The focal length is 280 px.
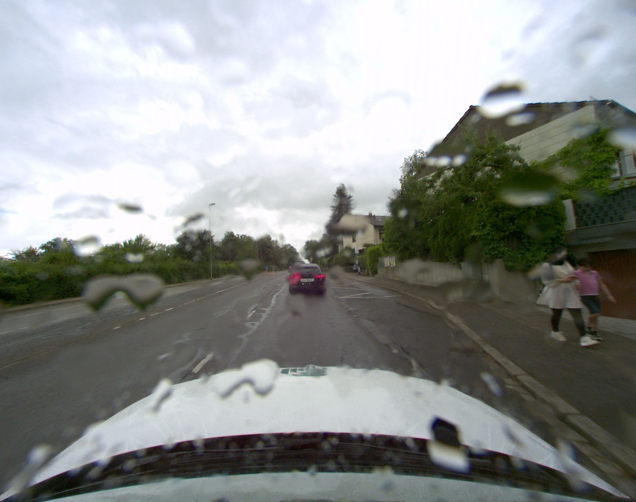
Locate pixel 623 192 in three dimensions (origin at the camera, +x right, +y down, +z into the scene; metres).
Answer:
(9.26, -1.73, 9.31)

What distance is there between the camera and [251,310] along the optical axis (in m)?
9.02

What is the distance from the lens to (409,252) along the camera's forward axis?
57.0 feet

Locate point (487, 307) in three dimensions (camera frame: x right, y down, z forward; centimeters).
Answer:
(458, 153, 795)

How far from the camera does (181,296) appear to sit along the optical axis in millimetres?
14403

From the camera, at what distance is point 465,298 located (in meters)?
9.56

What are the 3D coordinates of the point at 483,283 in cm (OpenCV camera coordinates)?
(570, 114, 1019)

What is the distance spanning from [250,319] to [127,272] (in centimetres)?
2220

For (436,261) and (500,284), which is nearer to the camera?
(500,284)

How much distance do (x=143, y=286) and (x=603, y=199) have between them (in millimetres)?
30468

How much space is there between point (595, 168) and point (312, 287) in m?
12.5

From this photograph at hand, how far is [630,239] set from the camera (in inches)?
360

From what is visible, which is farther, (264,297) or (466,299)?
(264,297)

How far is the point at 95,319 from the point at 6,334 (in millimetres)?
1886

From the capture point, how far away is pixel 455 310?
785cm

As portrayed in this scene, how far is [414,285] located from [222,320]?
35.3 ft

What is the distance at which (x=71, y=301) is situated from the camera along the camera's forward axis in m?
16.6

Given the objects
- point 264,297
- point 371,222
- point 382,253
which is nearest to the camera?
point 264,297

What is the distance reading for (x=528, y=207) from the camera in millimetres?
9165

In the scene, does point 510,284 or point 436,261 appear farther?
point 436,261

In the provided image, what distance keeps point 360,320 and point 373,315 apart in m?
0.70

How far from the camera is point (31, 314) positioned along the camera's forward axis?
1100cm

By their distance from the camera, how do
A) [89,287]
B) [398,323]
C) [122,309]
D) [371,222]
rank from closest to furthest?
[398,323] → [122,309] → [89,287] → [371,222]
